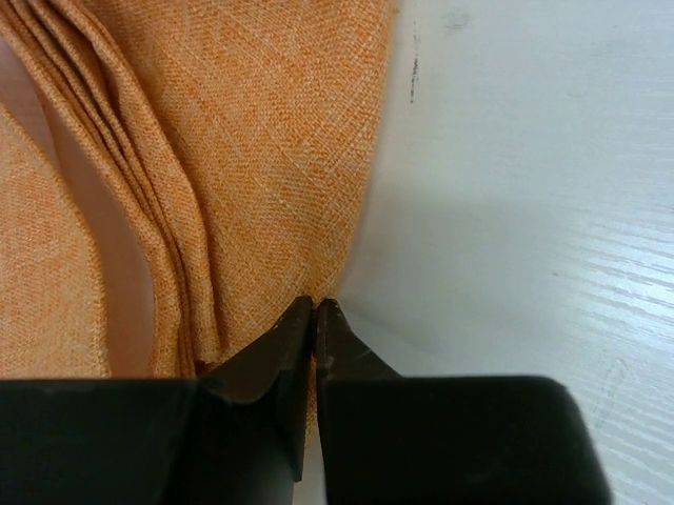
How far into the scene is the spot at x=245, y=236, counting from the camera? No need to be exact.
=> 6 inches
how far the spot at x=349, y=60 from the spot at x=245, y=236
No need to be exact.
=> 3 inches
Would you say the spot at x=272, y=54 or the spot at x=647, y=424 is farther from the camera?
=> the spot at x=272, y=54
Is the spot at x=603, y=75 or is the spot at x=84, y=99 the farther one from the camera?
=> the spot at x=84, y=99
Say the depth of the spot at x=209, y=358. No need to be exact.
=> 6 inches
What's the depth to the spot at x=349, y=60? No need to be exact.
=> 5 inches
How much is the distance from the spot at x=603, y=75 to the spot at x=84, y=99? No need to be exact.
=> 7 inches
